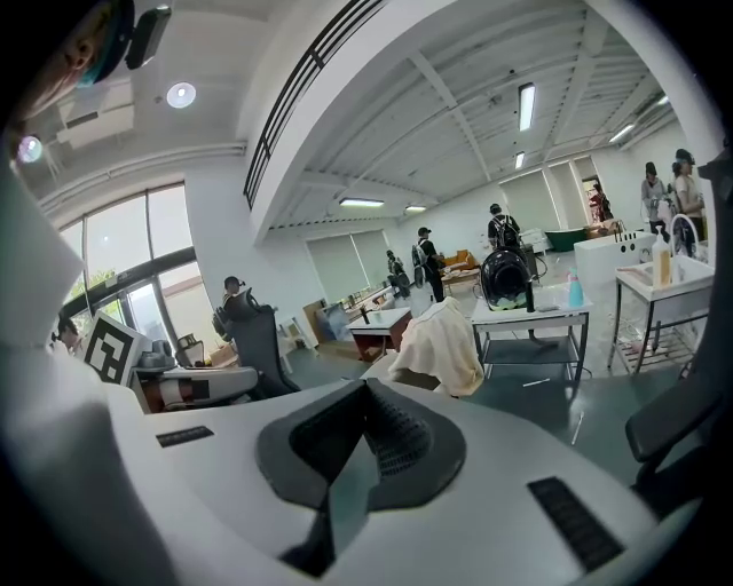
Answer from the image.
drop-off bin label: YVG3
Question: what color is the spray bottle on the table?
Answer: light blue

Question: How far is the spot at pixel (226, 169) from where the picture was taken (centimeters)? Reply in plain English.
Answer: Estimated at 264 cm.

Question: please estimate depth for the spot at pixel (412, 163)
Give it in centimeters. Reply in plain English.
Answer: It's 277 cm away.

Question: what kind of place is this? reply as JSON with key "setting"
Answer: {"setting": "large indoor workshop or studio space"}

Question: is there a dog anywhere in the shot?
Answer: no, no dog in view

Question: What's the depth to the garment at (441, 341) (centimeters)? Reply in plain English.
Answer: The camera is 42 cm from the garment at (441, 341).

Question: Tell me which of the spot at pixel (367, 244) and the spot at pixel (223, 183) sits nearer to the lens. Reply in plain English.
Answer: The spot at pixel (223, 183) is closer.

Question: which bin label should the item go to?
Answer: YVG3

